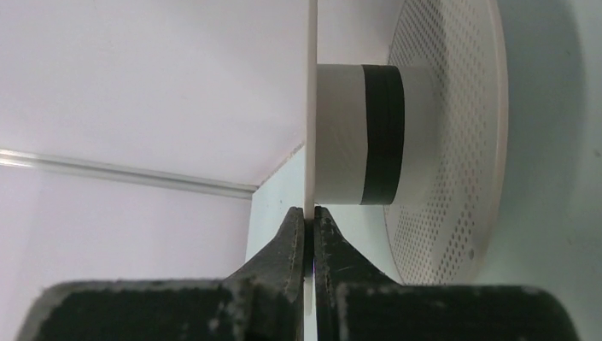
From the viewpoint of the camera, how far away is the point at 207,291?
1.35 inches

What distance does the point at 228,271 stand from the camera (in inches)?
34.30

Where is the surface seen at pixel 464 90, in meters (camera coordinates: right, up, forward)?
(0.067, 0.033, 0.148)

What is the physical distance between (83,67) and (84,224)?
0.475 m

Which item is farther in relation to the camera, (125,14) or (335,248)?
(125,14)

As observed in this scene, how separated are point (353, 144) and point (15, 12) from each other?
1.221ft

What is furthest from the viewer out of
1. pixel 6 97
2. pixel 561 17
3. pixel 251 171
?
pixel 251 171

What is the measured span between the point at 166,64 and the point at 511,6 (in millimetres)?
348

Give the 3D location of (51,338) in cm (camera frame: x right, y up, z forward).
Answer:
(-2.2, -1.5, 3.2)

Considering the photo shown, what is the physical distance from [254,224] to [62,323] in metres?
0.786

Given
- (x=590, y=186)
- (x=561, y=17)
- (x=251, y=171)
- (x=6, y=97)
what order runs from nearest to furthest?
(x=590, y=186) → (x=561, y=17) → (x=6, y=97) → (x=251, y=171)

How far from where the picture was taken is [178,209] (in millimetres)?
869

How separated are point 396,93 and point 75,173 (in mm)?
823

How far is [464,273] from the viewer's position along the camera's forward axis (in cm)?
14.3

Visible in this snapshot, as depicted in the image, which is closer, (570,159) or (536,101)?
(570,159)

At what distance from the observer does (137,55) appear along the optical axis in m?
0.409

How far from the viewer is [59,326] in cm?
3.3

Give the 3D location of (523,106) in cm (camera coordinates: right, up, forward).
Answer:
(11.6, 3.3, 18.7)

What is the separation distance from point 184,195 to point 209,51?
555 millimetres

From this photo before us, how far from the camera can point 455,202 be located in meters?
0.154

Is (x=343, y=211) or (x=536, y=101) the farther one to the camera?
(x=343, y=211)

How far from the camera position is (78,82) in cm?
47.5

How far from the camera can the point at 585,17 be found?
16.3cm
